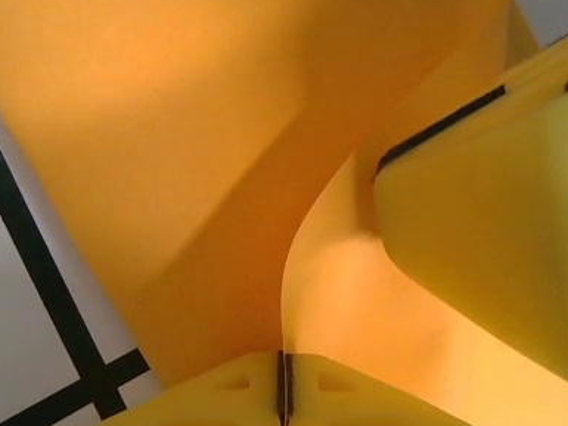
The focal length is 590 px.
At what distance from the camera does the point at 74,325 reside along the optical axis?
8.8 cm

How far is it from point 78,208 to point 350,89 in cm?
5.1

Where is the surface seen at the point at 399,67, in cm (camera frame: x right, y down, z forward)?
(2.2, -2.8, 10.9)

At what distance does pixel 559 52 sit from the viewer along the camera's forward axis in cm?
8.3

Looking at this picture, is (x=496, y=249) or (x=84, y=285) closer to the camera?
(x=496, y=249)

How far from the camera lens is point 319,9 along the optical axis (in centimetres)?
10.3

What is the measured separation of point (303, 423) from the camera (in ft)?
0.234

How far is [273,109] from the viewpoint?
100 millimetres

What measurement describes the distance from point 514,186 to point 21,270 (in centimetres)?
6.8

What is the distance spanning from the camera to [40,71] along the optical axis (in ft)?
0.285

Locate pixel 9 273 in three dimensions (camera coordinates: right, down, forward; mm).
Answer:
(-40, 9, 85)

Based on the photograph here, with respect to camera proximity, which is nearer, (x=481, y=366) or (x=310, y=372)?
(x=310, y=372)

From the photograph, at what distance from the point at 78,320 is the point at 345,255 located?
4.4 cm

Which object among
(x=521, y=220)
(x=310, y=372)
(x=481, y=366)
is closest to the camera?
(x=521, y=220)

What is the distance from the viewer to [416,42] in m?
0.110

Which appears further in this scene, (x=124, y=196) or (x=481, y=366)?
(x=481, y=366)

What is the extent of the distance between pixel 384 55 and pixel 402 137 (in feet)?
0.052

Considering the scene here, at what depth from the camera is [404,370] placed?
0.347 ft

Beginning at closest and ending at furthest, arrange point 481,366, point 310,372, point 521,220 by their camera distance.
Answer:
point 521,220
point 310,372
point 481,366

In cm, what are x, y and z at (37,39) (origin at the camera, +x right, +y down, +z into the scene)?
(-3.8, -2.7, 8.7)

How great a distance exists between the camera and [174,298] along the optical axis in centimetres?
9.3

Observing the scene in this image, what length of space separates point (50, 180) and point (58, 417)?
0.115 feet
